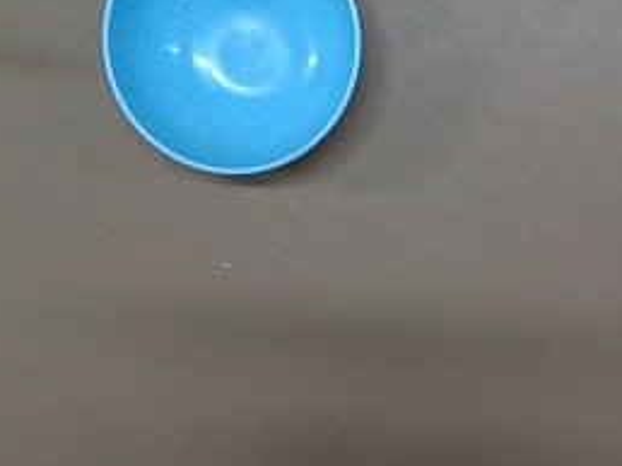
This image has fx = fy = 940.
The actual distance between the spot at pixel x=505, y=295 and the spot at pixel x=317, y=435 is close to 5.6 inches.
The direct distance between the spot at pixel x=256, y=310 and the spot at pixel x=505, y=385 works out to 6.1 inches.
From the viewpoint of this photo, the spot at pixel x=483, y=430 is 21.6 inches away.
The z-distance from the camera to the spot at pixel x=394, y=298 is 21.6 inches.
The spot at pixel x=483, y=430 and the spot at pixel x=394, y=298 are 3.8 inches apart.
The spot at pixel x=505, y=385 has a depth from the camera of 21.4 inches.
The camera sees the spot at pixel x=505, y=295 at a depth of 21.2 inches.
